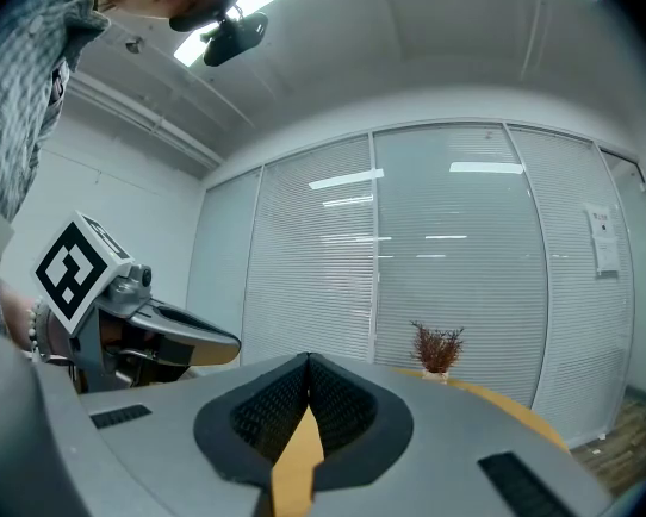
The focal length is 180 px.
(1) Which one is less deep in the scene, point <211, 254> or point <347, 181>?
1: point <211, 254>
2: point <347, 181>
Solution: 2
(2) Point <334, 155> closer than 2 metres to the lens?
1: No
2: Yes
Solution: 2
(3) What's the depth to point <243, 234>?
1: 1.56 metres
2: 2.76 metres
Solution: 1
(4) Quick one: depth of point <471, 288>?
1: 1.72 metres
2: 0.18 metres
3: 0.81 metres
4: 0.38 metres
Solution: 3
